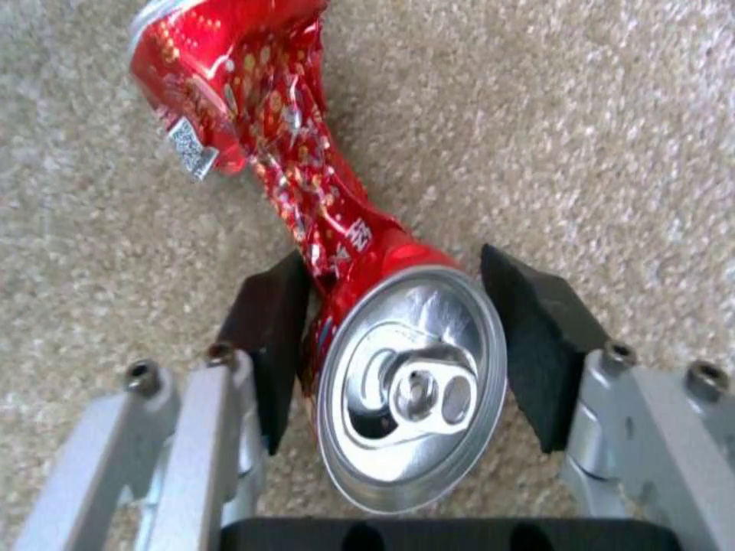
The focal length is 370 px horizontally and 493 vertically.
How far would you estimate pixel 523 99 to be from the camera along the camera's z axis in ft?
0.443

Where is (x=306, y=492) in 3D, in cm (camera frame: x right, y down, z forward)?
(-2.0, 5.4, 12.3)

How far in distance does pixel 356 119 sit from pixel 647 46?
0.110 metres

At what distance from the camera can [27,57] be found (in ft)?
0.436

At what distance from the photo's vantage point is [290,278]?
10.6 cm

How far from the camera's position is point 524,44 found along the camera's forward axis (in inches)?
5.37

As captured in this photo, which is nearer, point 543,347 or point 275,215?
point 543,347

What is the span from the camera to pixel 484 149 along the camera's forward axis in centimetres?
13.3

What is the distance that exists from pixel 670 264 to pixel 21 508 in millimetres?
225

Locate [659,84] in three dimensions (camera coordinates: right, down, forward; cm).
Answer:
(10.8, -5.3, 13.6)

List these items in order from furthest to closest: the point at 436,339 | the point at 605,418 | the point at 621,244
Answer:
the point at 621,244 → the point at 436,339 → the point at 605,418

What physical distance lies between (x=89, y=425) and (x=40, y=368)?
80 millimetres

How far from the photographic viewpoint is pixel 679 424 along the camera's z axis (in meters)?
0.064

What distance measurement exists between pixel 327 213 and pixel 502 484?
0.087 m

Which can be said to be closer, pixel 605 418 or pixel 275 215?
pixel 605 418

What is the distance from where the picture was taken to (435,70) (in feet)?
0.443

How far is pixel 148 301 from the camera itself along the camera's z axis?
0.127 metres
